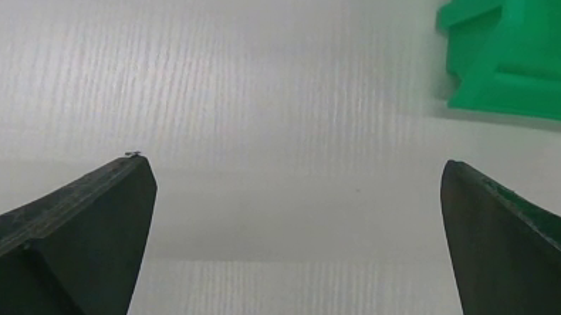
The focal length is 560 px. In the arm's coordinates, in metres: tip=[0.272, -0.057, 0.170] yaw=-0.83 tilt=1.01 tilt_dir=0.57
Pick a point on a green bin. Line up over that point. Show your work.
Green bin: at (543, 47)
Where the gripper would land: (229, 161)
Error right in the picture ≈ 0.200 m
Error up in the picture ≈ 0.075 m
Picture right, in the arm's axes = (cos(yaw), sin(yaw)) = (cos(-0.83), sin(-0.83)) = (0.675, -0.738)
Picture up, in the arm's axes = (-sin(yaw), cos(yaw)) = (0.738, 0.675)
Move = error right × picture right + error up × picture up = 0.200 × (0.675, -0.738) + 0.075 × (0.738, 0.675) = (0.190, -0.097) m
Goal = tip + move = (0.272, -0.057) + (0.190, -0.097) = (0.462, -0.154) m
Distance to move = √(0.190² + (-0.097)²) = 0.213 m
Already lined up (within 0.02 m)? 0.213 ≥ 0.02, so no
